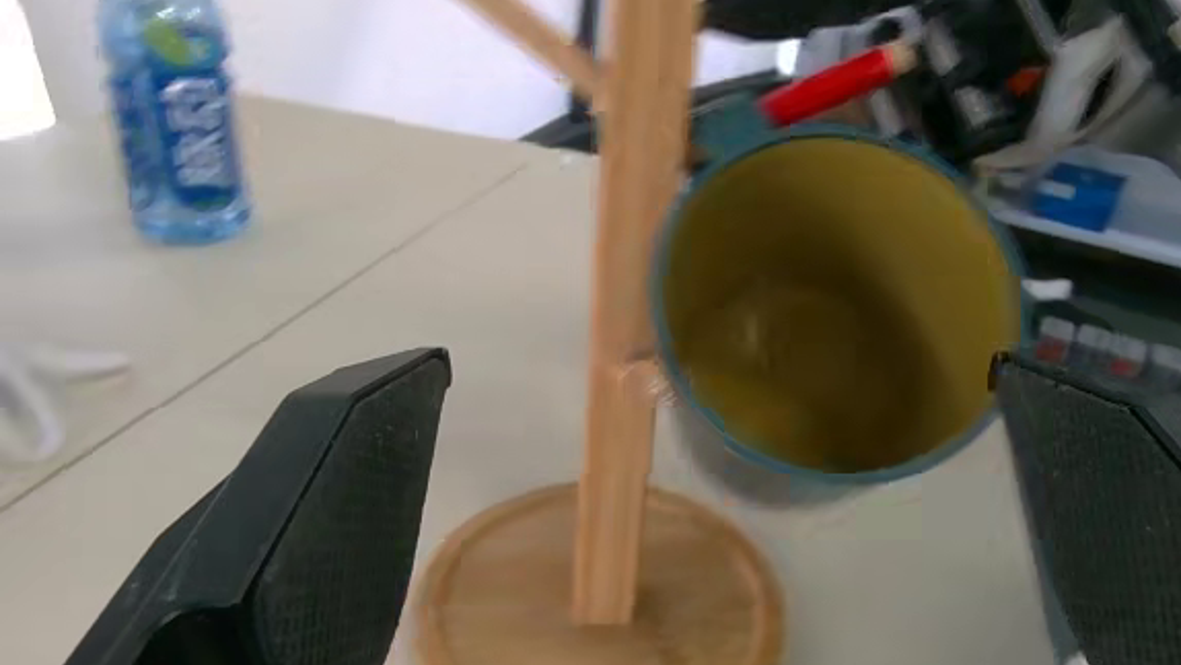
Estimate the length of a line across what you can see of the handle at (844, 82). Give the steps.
Real span: about 4.1 cm
Edges: (766, 116), (915, 52)
Apparent span = sqrt((915 - 766)^2 + (116 - 52)^2) = 162 px
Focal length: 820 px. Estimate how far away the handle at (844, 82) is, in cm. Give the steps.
Distance = focal length * real span / apparent span = 820 * 4.1 / 162 = 20.8 cm
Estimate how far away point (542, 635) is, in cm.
26.4
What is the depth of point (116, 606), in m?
0.058
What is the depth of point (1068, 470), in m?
0.082
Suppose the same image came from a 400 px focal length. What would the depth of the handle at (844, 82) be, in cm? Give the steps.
Distance = focal length * real span / apparent span = 400 * 4.1 / 162 = 10.1 cm
